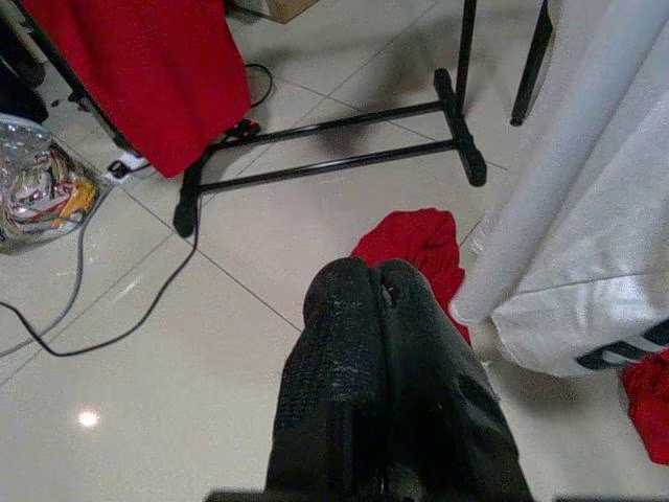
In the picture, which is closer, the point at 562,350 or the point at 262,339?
the point at 562,350

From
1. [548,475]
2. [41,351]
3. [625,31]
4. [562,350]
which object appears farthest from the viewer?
[41,351]

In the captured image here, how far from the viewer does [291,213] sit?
886mm

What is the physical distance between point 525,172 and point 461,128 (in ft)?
2.252

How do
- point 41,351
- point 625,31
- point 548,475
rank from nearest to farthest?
point 625,31
point 548,475
point 41,351

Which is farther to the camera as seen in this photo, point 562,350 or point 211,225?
point 211,225

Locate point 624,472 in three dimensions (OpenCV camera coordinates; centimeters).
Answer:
(41.2, 31.2, 58.7)

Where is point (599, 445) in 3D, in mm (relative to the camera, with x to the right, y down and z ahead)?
(389, 283, 606)

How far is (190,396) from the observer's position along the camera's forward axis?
2.428 ft

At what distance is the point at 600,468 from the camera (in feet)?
1.946

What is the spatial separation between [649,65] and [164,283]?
83.3 cm

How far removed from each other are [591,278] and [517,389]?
43.4cm

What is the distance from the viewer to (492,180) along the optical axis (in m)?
0.869

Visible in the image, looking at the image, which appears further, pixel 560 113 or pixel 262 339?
pixel 262 339

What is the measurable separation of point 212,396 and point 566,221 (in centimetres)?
64.6

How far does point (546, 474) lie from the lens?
23.64 inches

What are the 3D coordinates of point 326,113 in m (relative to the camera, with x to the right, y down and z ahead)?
(-0.020, -0.340, 1.029)

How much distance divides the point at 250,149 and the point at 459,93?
0.490 metres

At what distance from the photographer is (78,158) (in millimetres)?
1052

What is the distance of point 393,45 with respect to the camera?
1124mm

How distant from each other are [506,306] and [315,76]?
92.3 centimetres

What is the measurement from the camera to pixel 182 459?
2.280 feet

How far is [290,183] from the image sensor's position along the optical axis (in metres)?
0.928
